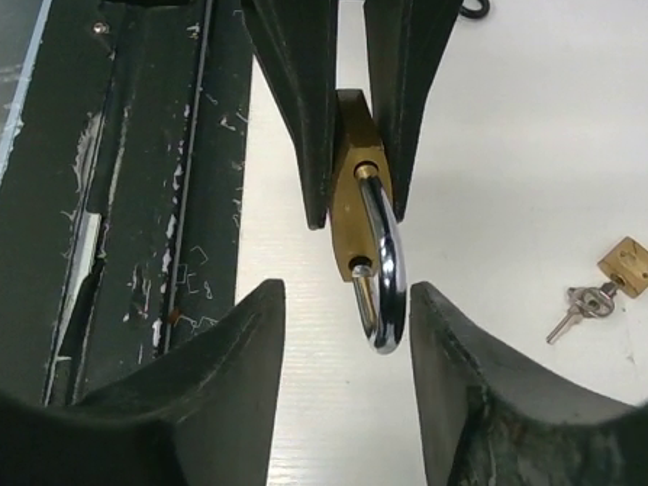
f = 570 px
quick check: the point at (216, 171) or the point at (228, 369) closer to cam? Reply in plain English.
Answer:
Depth-wise, of the point at (216, 171) and the point at (228, 369), the nearer is the point at (228, 369).
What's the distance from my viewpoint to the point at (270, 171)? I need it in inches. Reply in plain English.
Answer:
From where the picture was taken, the point at (270, 171) is about 15.3 in away.
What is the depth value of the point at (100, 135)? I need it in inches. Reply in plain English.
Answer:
In camera coordinates, the point at (100, 135) has a depth of 15.9 in.
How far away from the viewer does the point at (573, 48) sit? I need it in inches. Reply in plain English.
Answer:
In camera coordinates, the point at (573, 48) has a depth of 16.7 in.
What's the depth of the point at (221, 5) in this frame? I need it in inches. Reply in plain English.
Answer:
The point at (221, 5) sits 18.2 in from the camera.
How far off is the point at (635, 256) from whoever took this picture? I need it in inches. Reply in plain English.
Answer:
In camera coordinates, the point at (635, 256) has a depth of 13.5 in.
